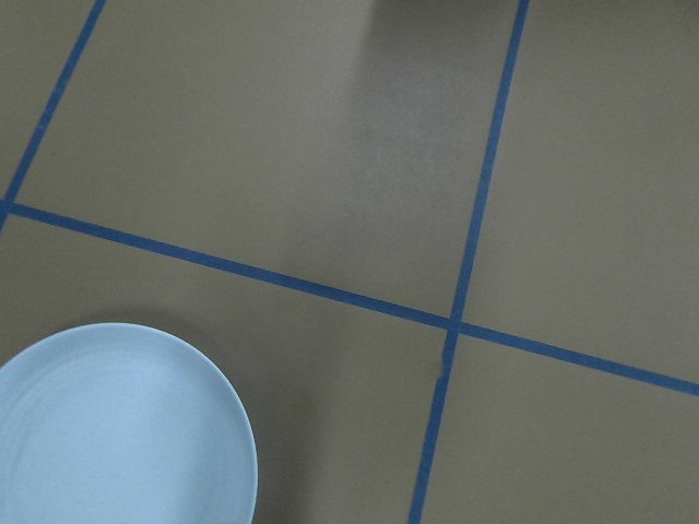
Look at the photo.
**how far away is point x=427, y=200 from the camera in this shot**
~17.8 inches

**Depth estimate for point x=181, y=179, please.**
~17.6 inches

**What's the camera's distance to point x=320, y=217?**
~17.5 inches

**How far is point x=181, y=179 to point x=522, y=140?**
~12.3 inches

**Depth estimate for point x=348, y=62, please.**
~18.9 inches

**distance camera point x=522, y=140**
~18.5 inches

**Compute the depth of point x=481, y=175 in camera coordinates.**
~18.1 inches

